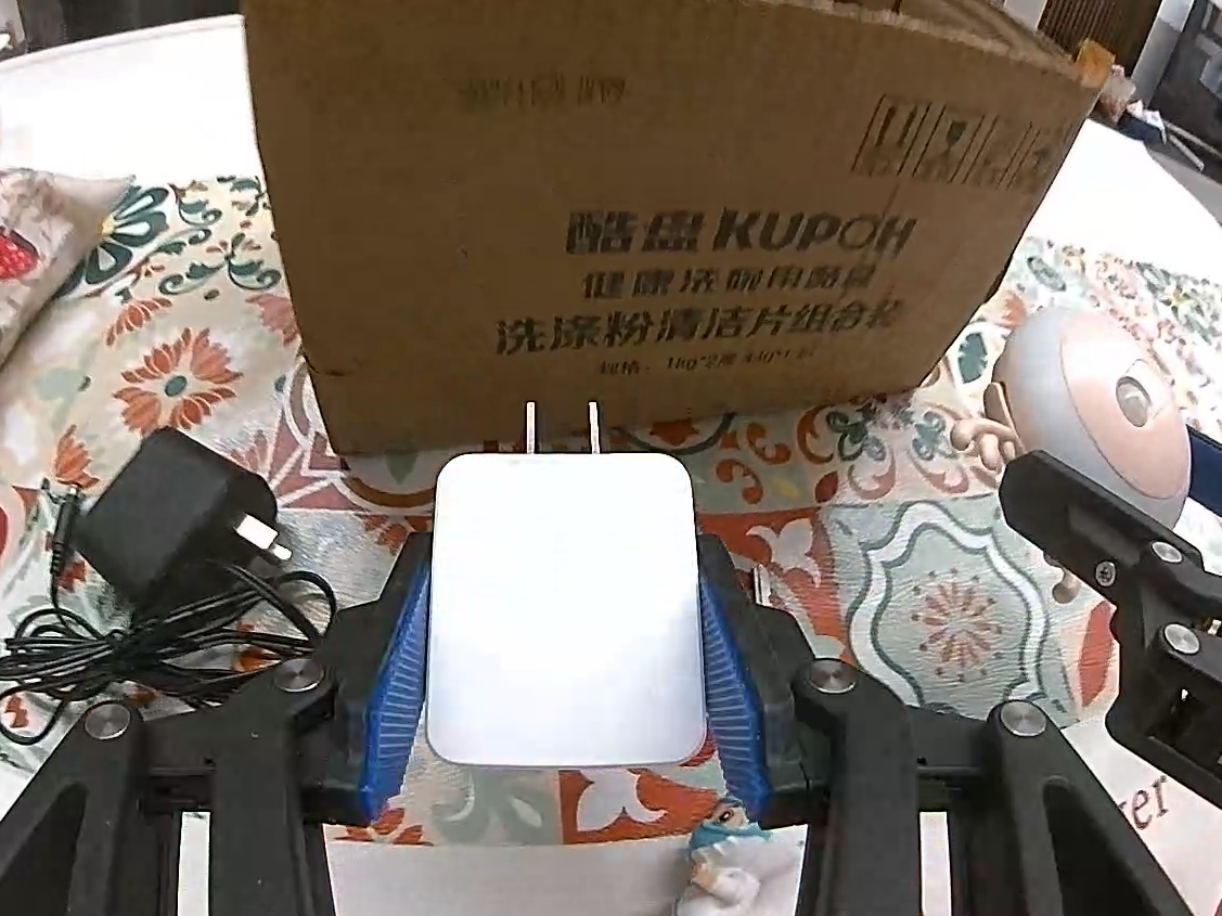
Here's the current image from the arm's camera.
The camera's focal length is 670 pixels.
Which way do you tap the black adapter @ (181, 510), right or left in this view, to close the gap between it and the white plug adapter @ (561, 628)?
Right.
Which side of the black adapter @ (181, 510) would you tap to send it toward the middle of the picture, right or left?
Left.
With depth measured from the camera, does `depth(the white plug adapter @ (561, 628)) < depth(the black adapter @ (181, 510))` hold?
Yes.
